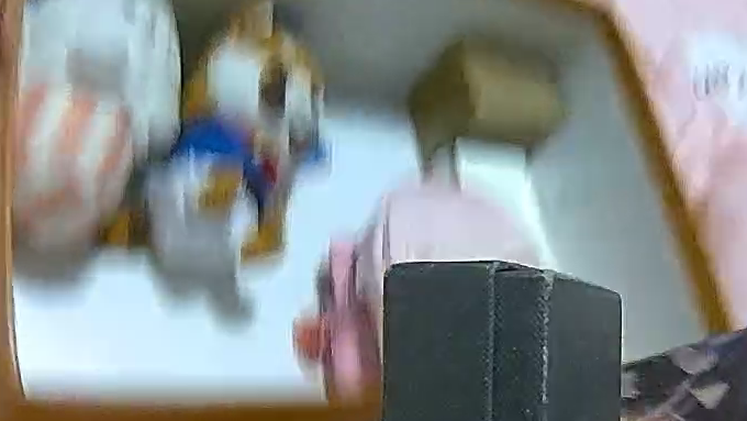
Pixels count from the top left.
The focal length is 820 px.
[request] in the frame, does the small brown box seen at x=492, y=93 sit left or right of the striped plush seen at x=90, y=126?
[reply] right
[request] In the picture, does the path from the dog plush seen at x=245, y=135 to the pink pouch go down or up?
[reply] down
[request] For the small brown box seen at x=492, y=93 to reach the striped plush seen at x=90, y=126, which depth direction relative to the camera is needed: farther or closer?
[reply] closer
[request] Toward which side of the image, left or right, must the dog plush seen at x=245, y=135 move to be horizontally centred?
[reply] right
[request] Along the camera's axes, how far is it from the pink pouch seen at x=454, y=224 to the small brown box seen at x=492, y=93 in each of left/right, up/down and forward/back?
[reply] right: 0.017 meters; up: 0.070 meters; forward: 0.058 meters
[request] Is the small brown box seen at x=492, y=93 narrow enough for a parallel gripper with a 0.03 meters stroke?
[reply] no
